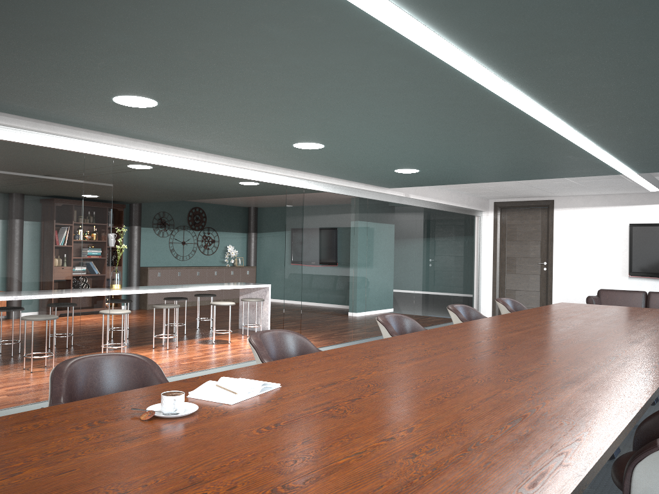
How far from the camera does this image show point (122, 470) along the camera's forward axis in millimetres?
1215

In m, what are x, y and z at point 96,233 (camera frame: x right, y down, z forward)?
(-1.76, -0.10, 4.32)

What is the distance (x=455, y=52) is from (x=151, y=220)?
33.1 feet

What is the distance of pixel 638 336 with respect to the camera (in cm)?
350

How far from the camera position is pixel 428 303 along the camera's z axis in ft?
28.3

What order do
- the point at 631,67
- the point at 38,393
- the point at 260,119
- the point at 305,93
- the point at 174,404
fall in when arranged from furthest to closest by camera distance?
1. the point at 38,393
2. the point at 260,119
3. the point at 305,93
4. the point at 631,67
5. the point at 174,404

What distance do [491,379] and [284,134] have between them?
8.36 feet

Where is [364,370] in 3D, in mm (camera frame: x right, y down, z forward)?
(142, 499, 2310)

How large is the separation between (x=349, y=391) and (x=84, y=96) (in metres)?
2.35

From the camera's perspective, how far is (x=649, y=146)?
14.1 feet

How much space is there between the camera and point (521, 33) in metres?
2.18

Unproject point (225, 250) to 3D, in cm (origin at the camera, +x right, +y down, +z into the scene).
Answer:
(-239, 8, 1315)

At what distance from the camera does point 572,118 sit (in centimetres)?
348

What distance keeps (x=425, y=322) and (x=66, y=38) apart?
6.97 m

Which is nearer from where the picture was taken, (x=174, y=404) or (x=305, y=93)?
(x=174, y=404)

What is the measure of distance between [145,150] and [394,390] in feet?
11.0

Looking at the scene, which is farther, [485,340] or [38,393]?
[38,393]

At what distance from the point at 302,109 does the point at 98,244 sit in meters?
2.00

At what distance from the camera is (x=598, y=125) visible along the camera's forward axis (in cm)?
367

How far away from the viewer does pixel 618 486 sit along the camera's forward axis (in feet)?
6.11

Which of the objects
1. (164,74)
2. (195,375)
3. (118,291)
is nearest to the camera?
(164,74)

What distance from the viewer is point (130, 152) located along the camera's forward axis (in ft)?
14.8

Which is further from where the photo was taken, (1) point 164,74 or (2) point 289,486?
(1) point 164,74
